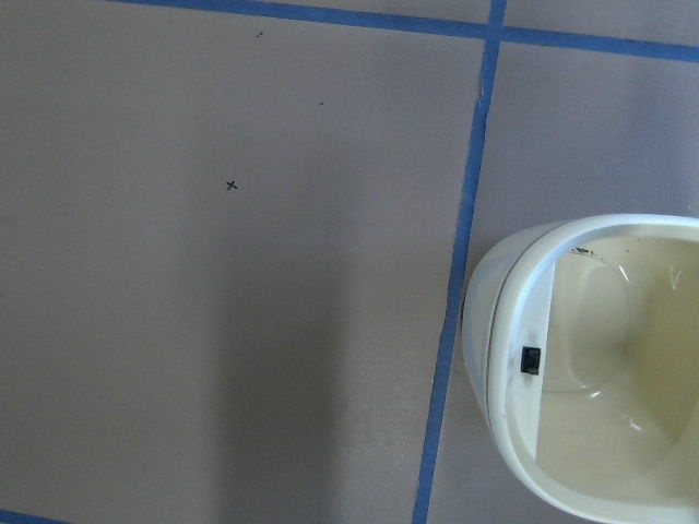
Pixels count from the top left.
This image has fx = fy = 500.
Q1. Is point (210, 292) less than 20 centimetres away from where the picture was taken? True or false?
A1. false

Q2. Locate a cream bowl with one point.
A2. (589, 371)

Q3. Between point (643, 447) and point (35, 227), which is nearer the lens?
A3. point (643, 447)

